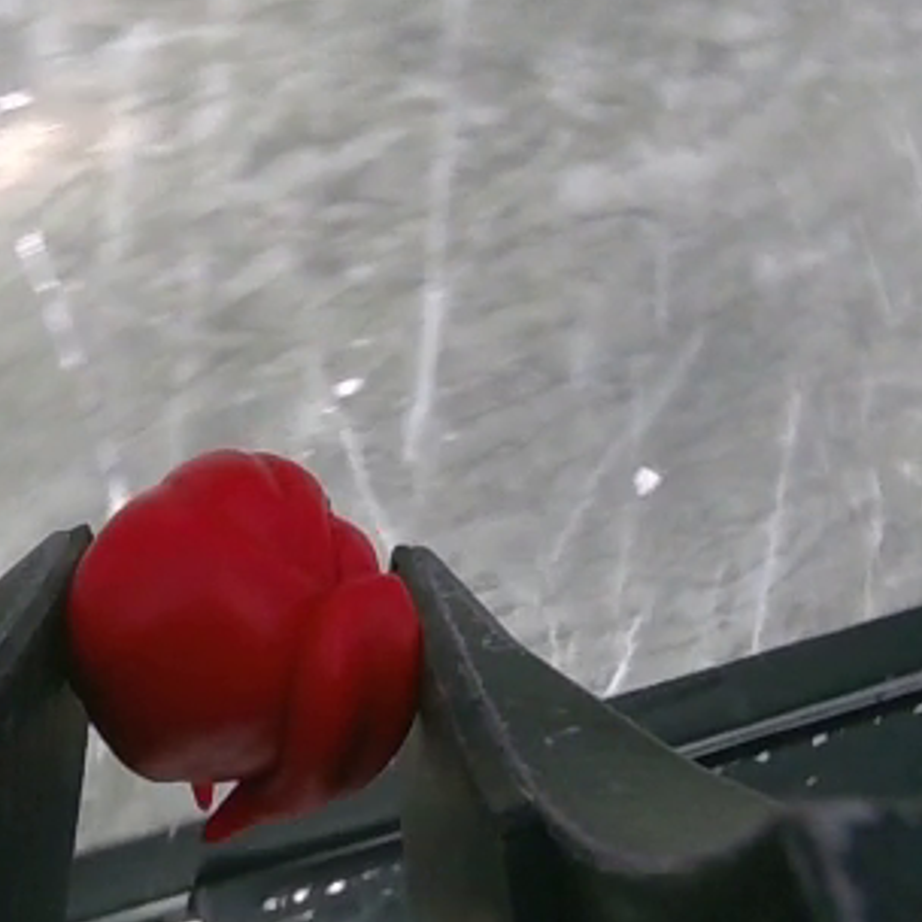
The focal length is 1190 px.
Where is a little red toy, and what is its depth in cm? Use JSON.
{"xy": [247, 638], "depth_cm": 11.1}
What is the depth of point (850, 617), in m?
0.415
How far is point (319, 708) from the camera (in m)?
0.110
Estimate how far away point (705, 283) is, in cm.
39.4
